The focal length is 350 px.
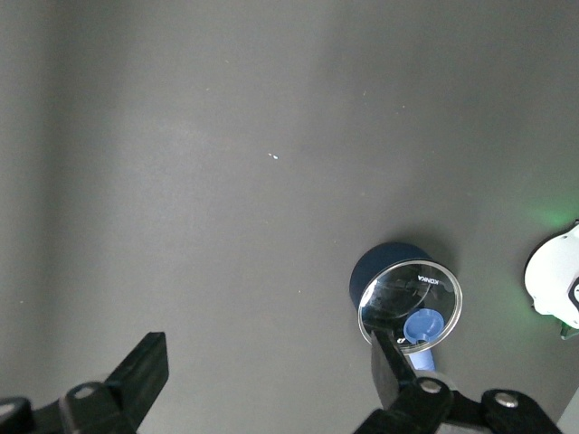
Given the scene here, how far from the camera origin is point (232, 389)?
2.204ft

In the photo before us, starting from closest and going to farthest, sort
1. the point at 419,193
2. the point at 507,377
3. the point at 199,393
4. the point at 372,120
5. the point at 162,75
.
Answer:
the point at 162,75 → the point at 372,120 → the point at 419,193 → the point at 199,393 → the point at 507,377

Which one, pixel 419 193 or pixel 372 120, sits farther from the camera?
pixel 419 193

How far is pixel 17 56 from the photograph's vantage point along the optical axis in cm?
46.6

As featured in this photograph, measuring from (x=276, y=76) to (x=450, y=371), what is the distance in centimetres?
64.5

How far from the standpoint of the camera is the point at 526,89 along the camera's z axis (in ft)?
1.764

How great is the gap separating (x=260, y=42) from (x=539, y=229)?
0.566 metres

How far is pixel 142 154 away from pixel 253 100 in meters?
0.184

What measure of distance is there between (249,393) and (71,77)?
61.2 cm

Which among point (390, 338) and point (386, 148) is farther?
point (386, 148)

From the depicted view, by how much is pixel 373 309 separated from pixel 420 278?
8.7 cm

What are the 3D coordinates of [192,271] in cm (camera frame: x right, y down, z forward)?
(-16.8, 8.5, 58.7)

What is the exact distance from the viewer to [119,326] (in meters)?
0.608

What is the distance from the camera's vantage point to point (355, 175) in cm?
56.0

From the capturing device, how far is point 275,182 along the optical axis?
55.1 cm

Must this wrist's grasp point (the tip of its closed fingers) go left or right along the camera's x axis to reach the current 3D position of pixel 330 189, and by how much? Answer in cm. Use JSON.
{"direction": "right", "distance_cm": 7.2}

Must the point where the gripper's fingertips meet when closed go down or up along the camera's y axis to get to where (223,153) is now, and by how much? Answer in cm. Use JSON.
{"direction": "up", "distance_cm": 16.4}

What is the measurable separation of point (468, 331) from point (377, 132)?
429 millimetres

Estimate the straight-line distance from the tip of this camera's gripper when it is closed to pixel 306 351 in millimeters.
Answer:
528

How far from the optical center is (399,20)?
492mm

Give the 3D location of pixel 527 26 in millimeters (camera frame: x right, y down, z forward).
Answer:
(344, -284, 509)

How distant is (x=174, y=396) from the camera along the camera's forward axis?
66.5cm

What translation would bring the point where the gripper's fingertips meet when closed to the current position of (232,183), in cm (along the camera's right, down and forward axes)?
(-8.2, -11.9, 38.2)

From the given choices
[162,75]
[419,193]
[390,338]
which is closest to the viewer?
[390,338]

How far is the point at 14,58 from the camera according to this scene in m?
0.466

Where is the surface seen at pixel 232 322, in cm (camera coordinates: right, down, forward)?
(-10.6, 18.1, 62.5)
